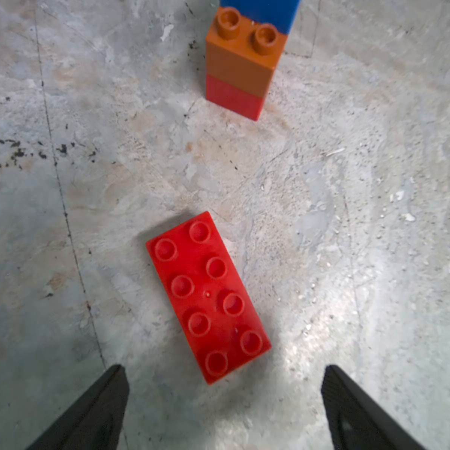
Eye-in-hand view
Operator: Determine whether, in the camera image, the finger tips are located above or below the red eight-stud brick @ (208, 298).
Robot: below
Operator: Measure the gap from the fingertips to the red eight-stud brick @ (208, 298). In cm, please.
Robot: 3cm
